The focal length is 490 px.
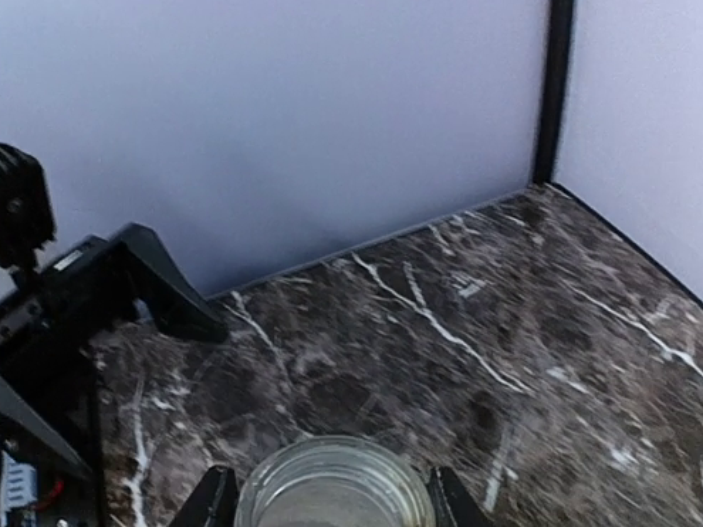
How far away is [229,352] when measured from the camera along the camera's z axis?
52.2cm

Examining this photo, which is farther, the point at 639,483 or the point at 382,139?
the point at 382,139

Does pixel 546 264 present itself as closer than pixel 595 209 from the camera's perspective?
Yes

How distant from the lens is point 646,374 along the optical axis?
0.454m

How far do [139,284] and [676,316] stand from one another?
1.900 feet

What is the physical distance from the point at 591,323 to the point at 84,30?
2.062 ft

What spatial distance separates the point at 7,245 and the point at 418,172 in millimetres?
569

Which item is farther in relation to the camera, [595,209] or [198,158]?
[595,209]

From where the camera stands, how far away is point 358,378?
0.489 meters

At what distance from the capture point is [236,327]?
549 millimetres

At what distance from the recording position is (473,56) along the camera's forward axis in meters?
0.597

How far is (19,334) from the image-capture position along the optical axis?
0.204 meters

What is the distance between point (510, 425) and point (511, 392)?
0.126 ft

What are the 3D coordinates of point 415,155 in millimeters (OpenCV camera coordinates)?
(89, -148, 656)

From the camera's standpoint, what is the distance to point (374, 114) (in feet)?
1.934

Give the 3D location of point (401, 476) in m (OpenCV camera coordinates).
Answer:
(0.010, 0.041, 0.087)

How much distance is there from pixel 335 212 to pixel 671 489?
521 mm

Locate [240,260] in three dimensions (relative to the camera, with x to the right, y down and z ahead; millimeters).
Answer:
(-147, -3, 635)

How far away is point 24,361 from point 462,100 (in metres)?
0.601

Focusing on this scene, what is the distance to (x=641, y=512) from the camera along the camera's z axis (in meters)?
0.346

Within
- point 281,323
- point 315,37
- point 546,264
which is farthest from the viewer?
point 546,264

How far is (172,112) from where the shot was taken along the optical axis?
48.1 centimetres

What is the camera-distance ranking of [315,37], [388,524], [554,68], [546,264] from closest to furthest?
[388,524], [315,37], [546,264], [554,68]
